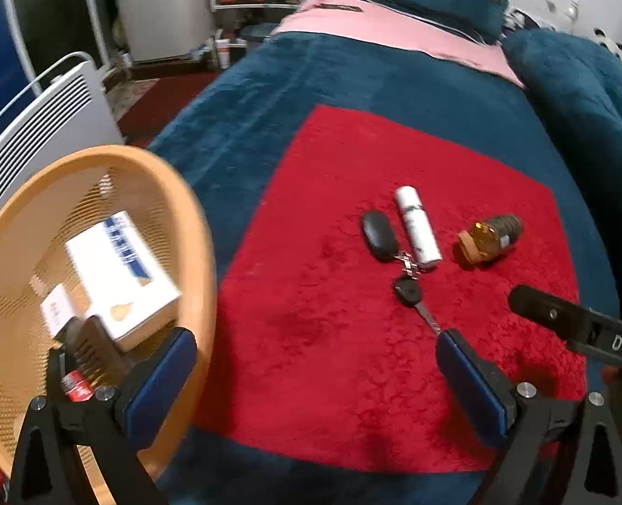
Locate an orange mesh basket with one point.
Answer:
(201,236)

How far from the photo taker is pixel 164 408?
0.076 m

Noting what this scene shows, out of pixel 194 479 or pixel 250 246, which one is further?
pixel 250 246

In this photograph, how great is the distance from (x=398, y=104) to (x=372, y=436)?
1.581 feet

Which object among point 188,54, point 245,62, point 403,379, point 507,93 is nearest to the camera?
point 403,379

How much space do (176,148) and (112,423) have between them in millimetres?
353

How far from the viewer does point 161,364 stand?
0.259 feet

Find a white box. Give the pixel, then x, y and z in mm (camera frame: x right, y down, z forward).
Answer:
(120, 274), at (-143, 17, 183)

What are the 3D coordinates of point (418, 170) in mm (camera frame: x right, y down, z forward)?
(141, -108, 349)

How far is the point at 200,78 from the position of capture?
1.297 m

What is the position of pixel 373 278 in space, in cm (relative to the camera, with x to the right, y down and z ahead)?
(5.9, 2.5, 26.8)

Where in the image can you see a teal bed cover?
(273, 92)

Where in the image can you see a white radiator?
(25, 147)

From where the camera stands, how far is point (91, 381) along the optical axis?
0.544 feet

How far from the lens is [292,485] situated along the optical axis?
16.5 cm

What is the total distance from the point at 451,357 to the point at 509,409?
0.114 feet

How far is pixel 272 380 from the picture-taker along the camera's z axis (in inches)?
8.11

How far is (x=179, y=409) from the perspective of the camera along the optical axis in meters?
0.108

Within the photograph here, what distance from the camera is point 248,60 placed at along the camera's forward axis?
502mm

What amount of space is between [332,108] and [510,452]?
0.441 m

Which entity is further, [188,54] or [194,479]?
[188,54]
